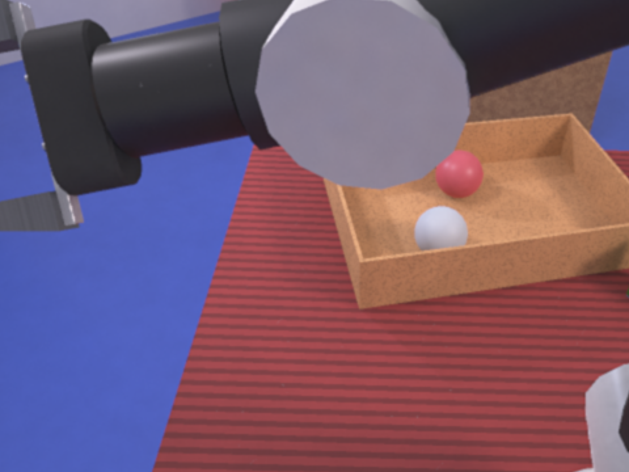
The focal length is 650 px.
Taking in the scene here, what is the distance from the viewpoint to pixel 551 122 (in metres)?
0.94

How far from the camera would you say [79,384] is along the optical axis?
1.53m

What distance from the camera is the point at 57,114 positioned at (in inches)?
13.56

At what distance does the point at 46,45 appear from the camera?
342 millimetres

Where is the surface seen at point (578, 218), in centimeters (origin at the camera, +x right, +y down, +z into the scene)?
(36.7, -2.5, 87.1)

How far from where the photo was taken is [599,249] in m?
0.77

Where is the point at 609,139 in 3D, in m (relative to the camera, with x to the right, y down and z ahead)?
(1.054, -0.346, 2.222)

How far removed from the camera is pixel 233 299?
2.582 feet

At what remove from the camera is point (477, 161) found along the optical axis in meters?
0.88

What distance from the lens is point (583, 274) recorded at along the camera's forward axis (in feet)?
2.60

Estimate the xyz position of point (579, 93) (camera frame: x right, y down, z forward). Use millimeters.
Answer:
(857, -462, 2025)

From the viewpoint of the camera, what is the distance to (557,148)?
0.98 metres
